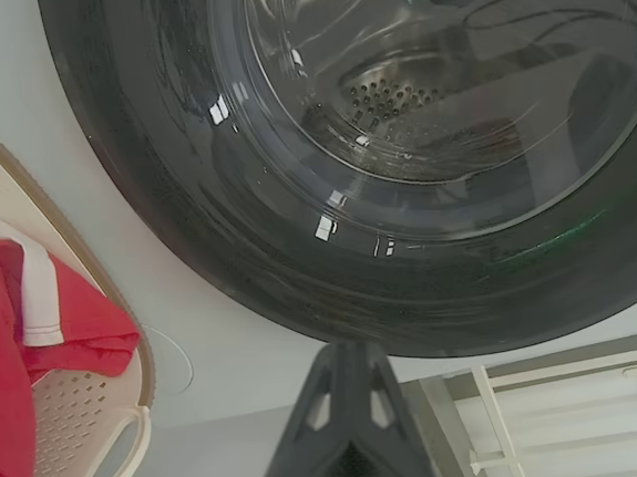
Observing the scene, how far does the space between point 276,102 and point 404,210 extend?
13.1 centimetres

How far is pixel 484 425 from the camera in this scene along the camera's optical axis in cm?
181.0

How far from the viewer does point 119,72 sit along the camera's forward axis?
1.186 feet

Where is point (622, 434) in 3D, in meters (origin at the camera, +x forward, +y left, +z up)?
(1.647, -0.992, -0.640)

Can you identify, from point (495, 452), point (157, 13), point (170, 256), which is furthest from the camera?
point (495, 452)

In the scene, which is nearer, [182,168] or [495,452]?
[182,168]

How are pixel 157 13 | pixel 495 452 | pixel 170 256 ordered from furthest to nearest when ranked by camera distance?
pixel 495 452 > pixel 170 256 > pixel 157 13

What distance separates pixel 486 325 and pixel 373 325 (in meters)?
0.089

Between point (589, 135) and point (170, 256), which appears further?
point (170, 256)

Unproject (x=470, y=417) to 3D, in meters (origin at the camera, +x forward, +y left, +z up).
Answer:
(1.801, -0.530, -0.625)

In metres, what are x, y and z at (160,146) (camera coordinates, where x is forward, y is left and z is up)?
(0.384, 0.109, 0.064)

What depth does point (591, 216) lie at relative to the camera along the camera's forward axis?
366mm

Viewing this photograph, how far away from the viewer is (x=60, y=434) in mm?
453

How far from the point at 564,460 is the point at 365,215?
177.0 cm

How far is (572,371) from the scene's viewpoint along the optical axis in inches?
63.18

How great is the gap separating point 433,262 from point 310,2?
20.8cm

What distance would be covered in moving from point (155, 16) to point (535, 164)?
274mm

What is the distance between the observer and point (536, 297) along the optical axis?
0.391m

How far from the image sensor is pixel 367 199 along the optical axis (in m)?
0.434

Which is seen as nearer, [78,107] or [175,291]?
[78,107]

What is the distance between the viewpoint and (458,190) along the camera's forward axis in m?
0.412

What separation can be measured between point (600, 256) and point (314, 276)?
21.2 centimetres

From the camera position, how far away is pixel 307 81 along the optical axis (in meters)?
0.404
